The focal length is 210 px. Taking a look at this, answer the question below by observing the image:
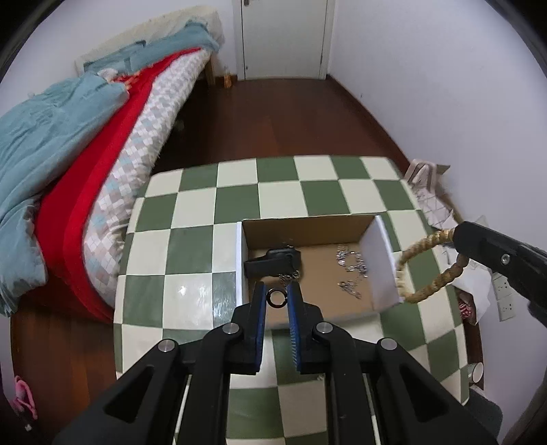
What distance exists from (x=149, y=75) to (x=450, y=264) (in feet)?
5.02

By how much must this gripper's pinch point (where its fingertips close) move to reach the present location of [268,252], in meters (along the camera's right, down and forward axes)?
(-0.008, -0.009, 0.136)

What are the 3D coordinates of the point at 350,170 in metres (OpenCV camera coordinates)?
(0.150, -0.122, 0.388)

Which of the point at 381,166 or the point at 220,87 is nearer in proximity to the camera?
the point at 381,166

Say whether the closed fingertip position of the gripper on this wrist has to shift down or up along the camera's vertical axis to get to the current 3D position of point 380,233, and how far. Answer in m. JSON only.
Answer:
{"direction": "up", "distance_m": 0.033}

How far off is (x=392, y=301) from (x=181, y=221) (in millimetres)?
328

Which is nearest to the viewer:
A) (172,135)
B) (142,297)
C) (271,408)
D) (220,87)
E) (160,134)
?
(271,408)

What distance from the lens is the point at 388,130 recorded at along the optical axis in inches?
43.29

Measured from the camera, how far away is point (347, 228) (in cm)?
27.0

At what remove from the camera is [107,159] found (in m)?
0.36

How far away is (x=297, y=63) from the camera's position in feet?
5.25

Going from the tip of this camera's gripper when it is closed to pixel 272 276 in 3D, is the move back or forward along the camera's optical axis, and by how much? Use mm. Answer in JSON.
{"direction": "forward", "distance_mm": 145}

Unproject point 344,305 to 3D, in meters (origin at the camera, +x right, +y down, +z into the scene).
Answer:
(0.093, 0.097, 0.258)

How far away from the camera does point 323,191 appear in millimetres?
356

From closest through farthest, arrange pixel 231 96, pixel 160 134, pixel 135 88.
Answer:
pixel 160 134
pixel 135 88
pixel 231 96

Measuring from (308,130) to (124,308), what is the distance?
1294mm

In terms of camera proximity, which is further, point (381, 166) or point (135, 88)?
point (135, 88)

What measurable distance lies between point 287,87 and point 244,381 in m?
2.06

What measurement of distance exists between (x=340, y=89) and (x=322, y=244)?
6.309ft

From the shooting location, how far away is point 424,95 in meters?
0.69

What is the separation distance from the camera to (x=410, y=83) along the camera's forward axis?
0.75 meters

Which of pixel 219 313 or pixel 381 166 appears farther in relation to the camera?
pixel 381 166

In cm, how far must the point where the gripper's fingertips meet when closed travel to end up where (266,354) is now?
15.0

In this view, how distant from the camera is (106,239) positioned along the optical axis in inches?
11.60

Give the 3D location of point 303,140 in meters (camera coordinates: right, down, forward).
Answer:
(0.166, -0.539, 1.141)

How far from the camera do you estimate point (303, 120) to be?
4.149 feet

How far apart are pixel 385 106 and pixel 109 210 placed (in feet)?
4.93
